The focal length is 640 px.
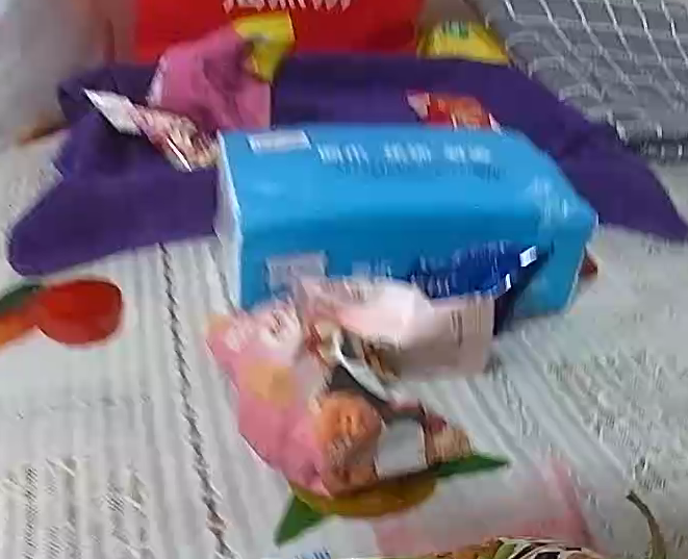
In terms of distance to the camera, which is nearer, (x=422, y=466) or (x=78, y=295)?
(x=422, y=466)

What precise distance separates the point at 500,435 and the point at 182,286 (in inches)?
6.17

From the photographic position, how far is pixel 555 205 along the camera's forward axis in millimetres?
264

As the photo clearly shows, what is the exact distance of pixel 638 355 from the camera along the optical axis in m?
0.27

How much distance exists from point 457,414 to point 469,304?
0.05 m

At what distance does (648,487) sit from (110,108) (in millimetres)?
359

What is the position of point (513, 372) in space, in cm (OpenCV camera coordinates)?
(7.0, 3.8, 25.6)

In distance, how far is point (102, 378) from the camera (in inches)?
9.41

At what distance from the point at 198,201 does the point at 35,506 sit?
0.551 feet

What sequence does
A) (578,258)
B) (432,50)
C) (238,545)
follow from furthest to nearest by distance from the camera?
1. (432,50)
2. (578,258)
3. (238,545)

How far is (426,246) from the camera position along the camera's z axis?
0.26 m

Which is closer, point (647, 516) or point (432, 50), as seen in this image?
point (647, 516)

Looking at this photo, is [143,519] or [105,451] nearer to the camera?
[143,519]

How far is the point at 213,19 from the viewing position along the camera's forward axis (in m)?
0.46

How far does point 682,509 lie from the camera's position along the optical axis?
0.20m

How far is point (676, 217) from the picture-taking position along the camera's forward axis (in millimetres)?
374

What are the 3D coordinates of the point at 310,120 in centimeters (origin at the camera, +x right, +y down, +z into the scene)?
(-2.7, -11.7, 45.6)

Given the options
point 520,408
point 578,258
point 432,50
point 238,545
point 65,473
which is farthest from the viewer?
point 432,50

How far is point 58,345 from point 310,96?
0.986 feet

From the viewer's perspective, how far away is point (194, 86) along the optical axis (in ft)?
1.23

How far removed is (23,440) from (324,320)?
0.12 metres

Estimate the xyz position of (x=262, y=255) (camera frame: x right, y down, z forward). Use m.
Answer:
(-0.030, -0.010, 0.239)

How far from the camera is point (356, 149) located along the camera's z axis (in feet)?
0.91
